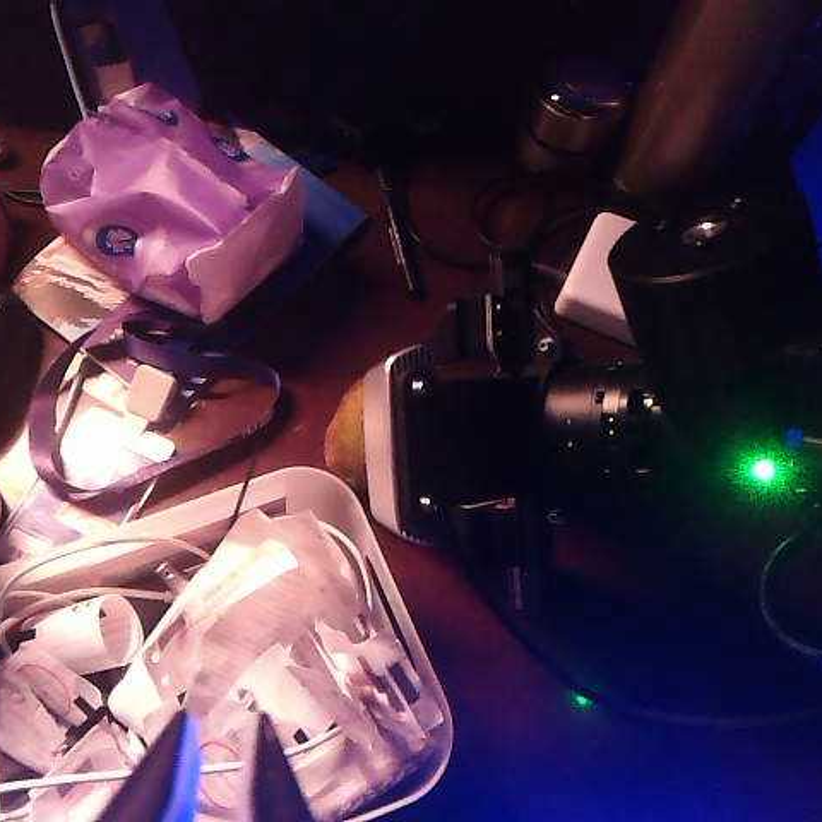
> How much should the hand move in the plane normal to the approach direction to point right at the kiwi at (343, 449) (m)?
0.031 right, 0.138 down
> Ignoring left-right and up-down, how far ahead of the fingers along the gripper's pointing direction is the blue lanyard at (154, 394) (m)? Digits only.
0.342
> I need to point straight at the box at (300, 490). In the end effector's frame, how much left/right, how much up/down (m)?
0.008 right, 0.136 down
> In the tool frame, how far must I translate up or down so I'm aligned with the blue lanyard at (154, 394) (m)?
0.134 down
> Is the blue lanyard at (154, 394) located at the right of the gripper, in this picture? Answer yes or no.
no
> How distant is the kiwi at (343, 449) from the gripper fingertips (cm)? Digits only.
32.1
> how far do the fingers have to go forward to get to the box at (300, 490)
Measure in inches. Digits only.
9.7
